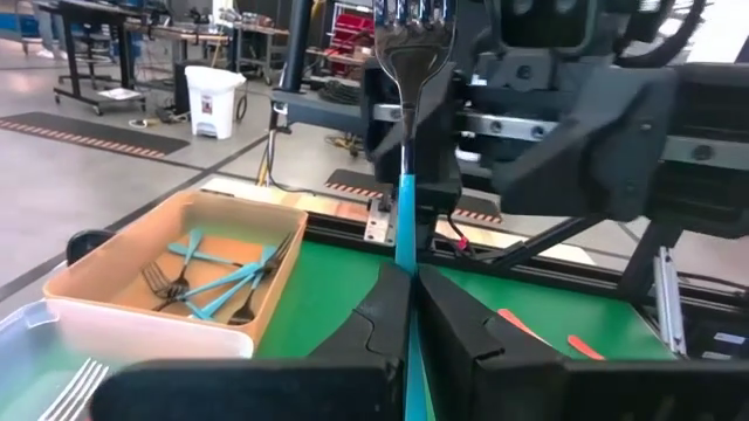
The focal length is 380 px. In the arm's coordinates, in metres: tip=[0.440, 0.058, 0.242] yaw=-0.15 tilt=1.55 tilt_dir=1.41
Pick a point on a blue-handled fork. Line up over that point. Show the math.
Blue-handled fork: at (414, 35)
Where the gripper would land: (412, 280)
Gap right in the picture ≈ -0.012 m
Gap up in the picture ≈ 0.016 m
Picture right, in the arm's axes = (cos(yaw), sin(yaw)) = (cos(-0.15), sin(-0.15)) = (0.989, -0.149)
Picture up, in the arm's axes = (-sin(yaw), cos(yaw)) = (0.149, 0.989)
Move = gap right · picture right + gap up · picture up = -0.012 · (0.989, -0.149) + 0.016 · (0.149, 0.989) = (-0.009, 0.018) m
Goal = tip + move = (0.440, 0.058) + (-0.009, 0.018) = (0.431, 0.076) m
Length of the move = √((-0.009)² + 0.018²) = 0.02012 m
Already lined up (within 0.02 m)? 0.02012 ≥ 0.02, so no
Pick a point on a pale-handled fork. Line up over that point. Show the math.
Pale-handled fork: at (95, 370)
Where the gripper would land: (412, 280)
Gap right in the picture ≈ -0.218 m
Gap up in the picture ≈ 0.156 m (measured in the arm's xy plane; from this camera angle, the point appears below the landing spot)
Picture right, in the arm's axes = (cos(yaw), sin(yaw)) = (cos(-0.15), sin(-0.15)) = (0.989, -0.149)
Picture up, in the arm's axes = (-sin(yaw), cos(yaw)) = (0.149, 0.989)
Move = gap right · picture right + gap up · picture up = -0.218 · (0.989, -0.149) + 0.156 · (0.149, 0.989) = (-0.192, 0.187) m
Goal = tip + move = (0.440, 0.058) + (-0.192, 0.187) = (0.248, 0.245) m
Length of the move = √((-0.192)² + 0.187²) = 0.268 m
Already lined up (within 0.02 m)? 0.268 ≥ 0.02, so no
